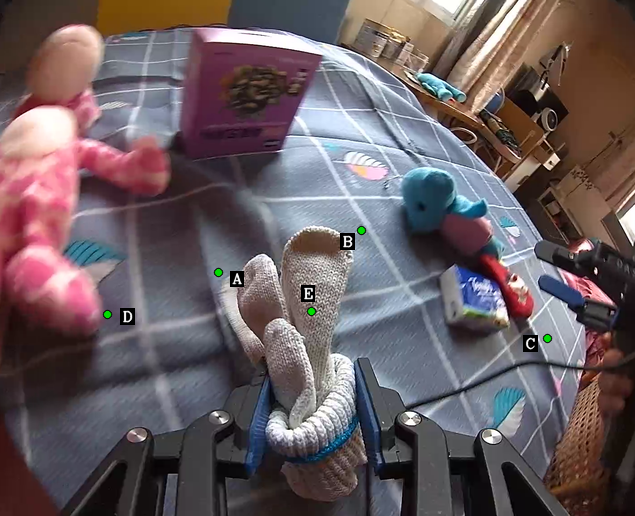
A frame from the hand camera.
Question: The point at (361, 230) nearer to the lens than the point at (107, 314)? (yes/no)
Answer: no

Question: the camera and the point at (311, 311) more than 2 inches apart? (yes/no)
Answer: yes

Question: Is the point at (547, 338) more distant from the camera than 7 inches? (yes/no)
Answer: yes

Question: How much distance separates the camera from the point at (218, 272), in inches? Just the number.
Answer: 6.6

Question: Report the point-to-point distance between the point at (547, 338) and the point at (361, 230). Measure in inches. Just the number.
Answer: 12.9

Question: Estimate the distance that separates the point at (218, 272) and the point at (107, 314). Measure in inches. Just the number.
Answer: 3.0

